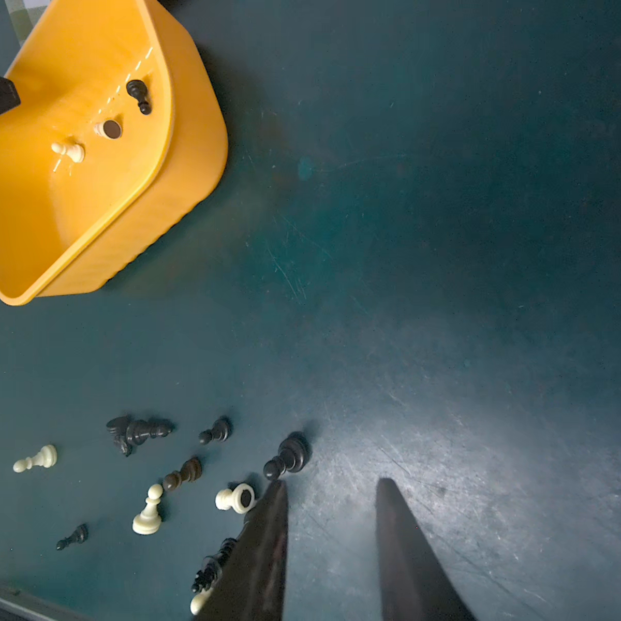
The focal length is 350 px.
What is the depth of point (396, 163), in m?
0.213
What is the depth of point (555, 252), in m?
0.177
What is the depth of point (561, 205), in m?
0.176
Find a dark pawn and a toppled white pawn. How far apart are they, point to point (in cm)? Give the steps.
Dark pawn: pixel (295, 454), depth: about 23.6 cm
Toppled white pawn: pixel (46, 458), depth: about 37.1 cm
Difference across the image: about 28.1 cm
Depth difference = 37.1 - 23.6 = 13.5 cm
Total distance = sqrt(difference across the image^2 + depth difference^2) = sqrt(28.1^2 + 13.5^2) = 31.2 cm
